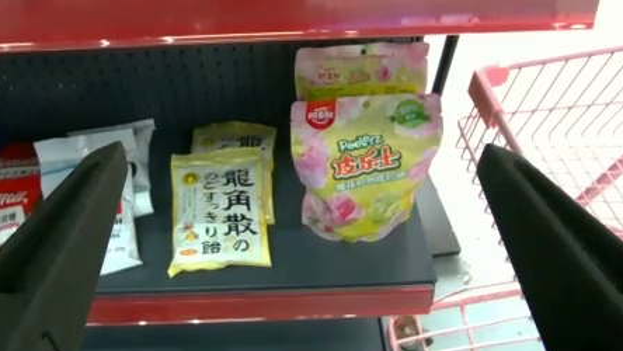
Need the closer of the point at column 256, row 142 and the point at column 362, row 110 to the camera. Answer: the point at column 362, row 110
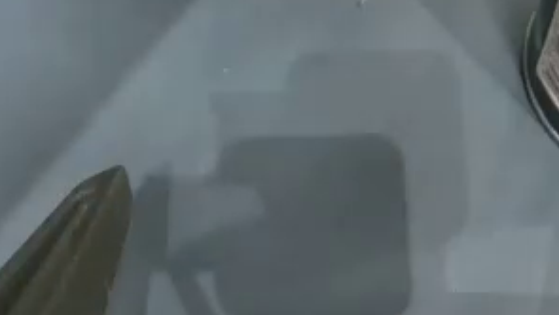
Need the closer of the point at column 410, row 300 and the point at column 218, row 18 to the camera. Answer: the point at column 410, row 300
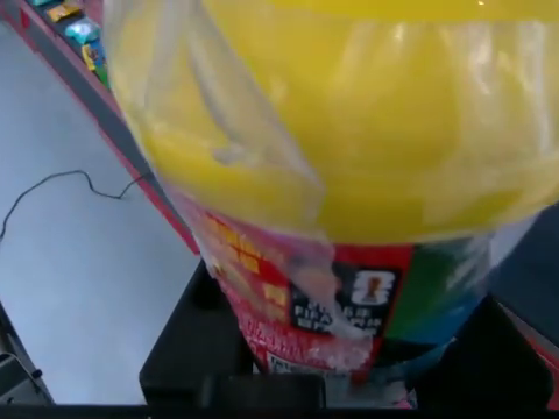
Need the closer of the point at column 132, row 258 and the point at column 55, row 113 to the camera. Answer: the point at column 132, row 258
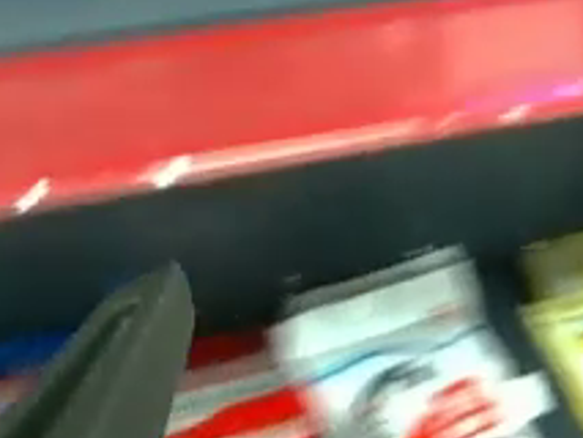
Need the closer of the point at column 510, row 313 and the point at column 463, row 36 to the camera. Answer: the point at column 463, row 36
